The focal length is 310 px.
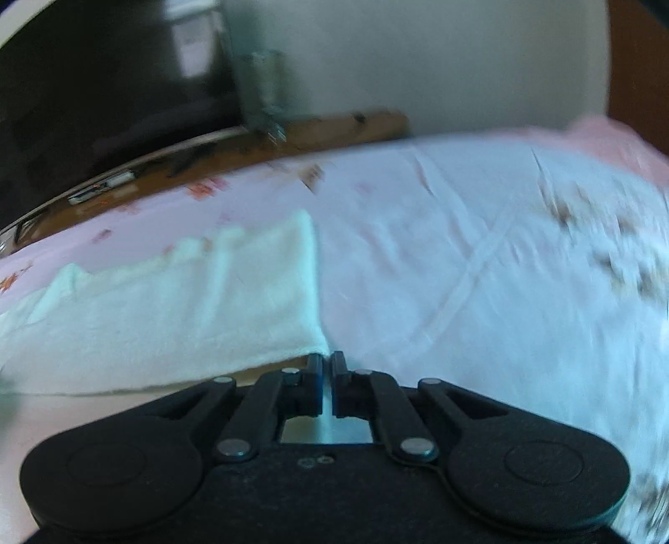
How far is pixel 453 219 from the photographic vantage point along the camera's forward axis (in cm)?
27.3

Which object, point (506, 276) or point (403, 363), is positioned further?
point (506, 276)

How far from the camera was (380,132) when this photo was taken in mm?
802

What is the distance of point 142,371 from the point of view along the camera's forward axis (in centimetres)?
17.1

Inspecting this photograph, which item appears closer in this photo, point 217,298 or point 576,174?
point 217,298

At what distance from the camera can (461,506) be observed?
1.56 inches

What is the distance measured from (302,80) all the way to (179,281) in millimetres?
961

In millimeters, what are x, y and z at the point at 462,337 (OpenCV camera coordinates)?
(82, 32, 174)

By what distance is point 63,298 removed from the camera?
0.803ft

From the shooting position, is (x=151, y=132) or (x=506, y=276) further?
(x=151, y=132)

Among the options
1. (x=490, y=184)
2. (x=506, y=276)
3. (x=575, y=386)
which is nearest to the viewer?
(x=575, y=386)

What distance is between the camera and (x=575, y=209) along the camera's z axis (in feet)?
0.879

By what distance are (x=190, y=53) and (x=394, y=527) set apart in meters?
0.935

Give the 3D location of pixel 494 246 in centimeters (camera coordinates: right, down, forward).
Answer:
(14.2, -3.2, 23.6)

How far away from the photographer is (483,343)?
16.8 cm

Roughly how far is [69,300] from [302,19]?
105.5 centimetres

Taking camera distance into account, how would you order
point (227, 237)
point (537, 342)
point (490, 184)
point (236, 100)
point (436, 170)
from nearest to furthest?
point (537, 342) < point (227, 237) < point (490, 184) < point (436, 170) < point (236, 100)

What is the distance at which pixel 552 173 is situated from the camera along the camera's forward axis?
13.35 inches

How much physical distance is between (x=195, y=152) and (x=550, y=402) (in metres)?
0.990

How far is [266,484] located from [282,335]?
5.37 inches

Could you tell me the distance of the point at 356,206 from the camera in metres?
0.308

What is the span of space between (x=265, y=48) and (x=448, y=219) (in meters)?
0.961

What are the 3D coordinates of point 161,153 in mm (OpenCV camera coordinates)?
(-490, -389, 775)
